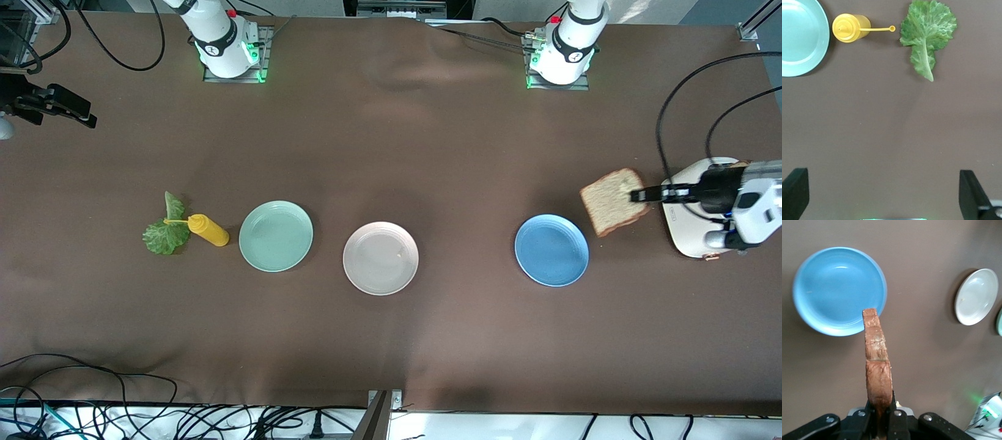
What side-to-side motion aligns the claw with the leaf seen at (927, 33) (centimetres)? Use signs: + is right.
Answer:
+6.7
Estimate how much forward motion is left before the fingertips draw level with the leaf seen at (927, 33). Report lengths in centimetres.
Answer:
39.8
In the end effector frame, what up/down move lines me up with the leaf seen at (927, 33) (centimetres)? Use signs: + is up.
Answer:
+11.8
